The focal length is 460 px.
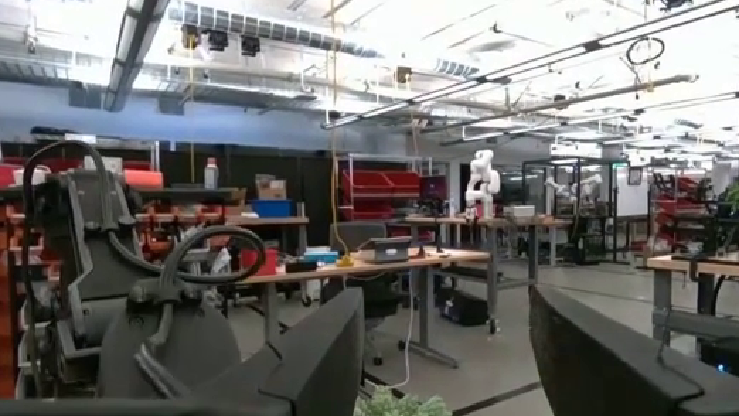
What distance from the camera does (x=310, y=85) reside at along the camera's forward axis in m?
5.441

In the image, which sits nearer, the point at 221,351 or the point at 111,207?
the point at 221,351

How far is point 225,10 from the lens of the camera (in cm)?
404.7

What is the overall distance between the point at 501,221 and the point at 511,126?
201.7cm

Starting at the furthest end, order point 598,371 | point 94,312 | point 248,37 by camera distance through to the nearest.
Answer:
point 248,37
point 94,312
point 598,371

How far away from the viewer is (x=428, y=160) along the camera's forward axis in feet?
18.506

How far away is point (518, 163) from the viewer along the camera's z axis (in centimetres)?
547.8

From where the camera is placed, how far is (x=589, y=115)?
5254mm

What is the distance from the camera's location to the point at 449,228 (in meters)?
4.677

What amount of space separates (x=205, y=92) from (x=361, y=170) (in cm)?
192.6

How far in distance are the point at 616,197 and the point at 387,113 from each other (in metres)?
2.903

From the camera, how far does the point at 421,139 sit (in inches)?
224.81

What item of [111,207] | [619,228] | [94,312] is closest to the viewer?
[94,312]

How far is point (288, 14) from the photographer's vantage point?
4.334 m

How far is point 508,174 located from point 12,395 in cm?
481.0

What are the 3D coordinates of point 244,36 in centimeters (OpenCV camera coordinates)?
(-121.0, -167.2, 462.3)

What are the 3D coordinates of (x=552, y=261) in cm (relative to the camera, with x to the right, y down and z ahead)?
(221.0, 63.9, 534.8)

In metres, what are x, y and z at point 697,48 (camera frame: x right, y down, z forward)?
(3.186, -1.550, 4.275)

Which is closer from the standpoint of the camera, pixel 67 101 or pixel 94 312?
pixel 94 312

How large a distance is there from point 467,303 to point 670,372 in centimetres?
429.0

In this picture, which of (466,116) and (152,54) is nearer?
(152,54)

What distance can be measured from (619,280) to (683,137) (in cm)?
190.3

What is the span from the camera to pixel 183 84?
509.2cm
